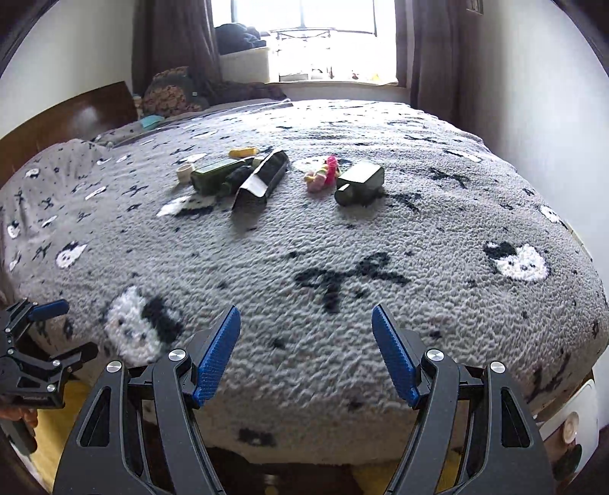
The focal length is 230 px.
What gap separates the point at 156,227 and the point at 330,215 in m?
0.22

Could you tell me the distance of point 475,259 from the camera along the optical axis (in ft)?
0.59

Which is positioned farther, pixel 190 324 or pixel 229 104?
pixel 229 104

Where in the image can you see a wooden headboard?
(69, 118)

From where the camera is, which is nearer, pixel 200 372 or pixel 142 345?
pixel 200 372

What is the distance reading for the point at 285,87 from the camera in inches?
55.07

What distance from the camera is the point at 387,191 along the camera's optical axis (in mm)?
281

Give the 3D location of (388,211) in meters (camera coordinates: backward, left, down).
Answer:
(-0.245, -0.094, -0.043)

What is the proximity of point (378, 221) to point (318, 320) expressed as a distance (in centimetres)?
13.1

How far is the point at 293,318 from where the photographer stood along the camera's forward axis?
0.16m

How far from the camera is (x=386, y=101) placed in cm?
136.8

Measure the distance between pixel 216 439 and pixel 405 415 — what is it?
140mm

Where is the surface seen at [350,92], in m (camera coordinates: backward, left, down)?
(-1.370, -0.334, -1.120)

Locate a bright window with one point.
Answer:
(327, 38)

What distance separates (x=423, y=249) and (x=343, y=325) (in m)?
0.11

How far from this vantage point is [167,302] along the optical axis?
0.17m

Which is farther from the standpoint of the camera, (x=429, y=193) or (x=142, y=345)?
(x=429, y=193)

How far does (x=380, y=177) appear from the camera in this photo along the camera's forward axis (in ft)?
0.90

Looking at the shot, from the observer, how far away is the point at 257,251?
0.689 feet
